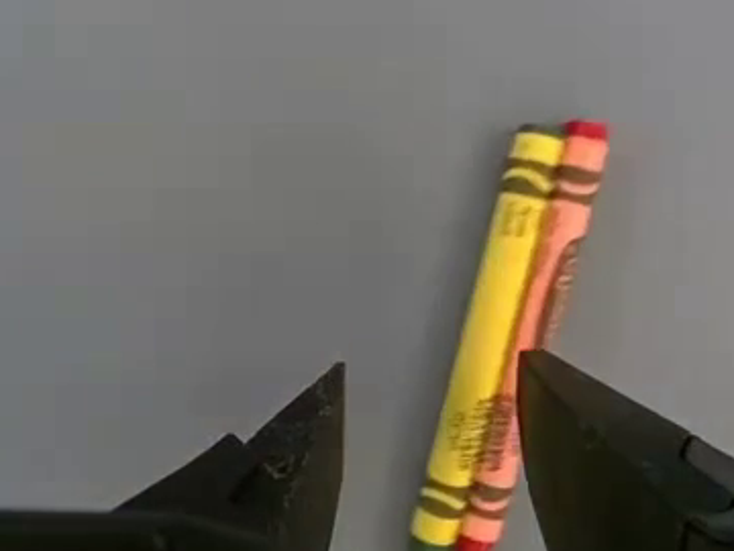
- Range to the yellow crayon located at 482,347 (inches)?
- 4.9 inches
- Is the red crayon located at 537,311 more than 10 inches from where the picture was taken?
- no
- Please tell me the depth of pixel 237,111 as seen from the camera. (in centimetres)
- 11.6 centimetres
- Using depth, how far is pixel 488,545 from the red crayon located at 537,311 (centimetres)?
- 4.9 centimetres
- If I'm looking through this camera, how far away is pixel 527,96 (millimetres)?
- 127 millimetres
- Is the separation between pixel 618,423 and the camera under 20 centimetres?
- yes
